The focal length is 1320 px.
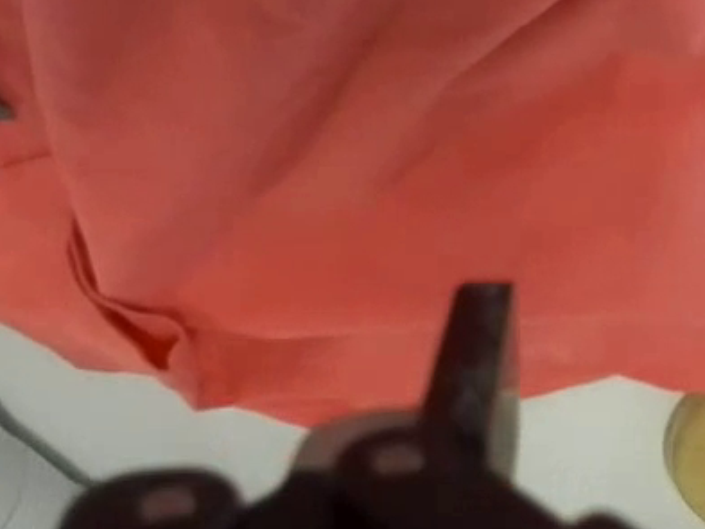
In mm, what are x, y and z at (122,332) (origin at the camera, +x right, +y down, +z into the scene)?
(-74, 22, 465)

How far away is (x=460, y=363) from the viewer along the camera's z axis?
0.136 meters

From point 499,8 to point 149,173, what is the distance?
0.376ft

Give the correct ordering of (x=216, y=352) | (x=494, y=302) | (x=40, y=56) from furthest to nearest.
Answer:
(x=216, y=352) > (x=40, y=56) > (x=494, y=302)

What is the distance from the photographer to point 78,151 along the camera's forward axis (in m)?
0.403

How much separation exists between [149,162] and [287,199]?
0.040 m

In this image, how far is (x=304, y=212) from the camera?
15.99 inches

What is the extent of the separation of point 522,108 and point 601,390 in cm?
14.5

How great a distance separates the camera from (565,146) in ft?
1.287

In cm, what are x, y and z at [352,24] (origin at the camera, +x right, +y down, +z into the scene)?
(0.0, -6.5, 35.8)

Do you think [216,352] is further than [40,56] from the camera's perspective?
Yes

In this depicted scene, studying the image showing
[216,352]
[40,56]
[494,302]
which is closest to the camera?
[494,302]

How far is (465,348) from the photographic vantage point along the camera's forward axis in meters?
0.139

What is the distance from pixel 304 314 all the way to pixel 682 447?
0.154m

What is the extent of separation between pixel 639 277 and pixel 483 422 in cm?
29.2

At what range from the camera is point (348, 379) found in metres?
0.463

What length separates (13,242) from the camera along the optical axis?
0.458 metres

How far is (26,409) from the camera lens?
1.852ft

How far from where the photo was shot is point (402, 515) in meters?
0.111

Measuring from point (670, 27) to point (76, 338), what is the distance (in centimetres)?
23.2

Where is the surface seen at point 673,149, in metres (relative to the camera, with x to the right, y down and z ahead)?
(0.095, -0.034, 0.384)
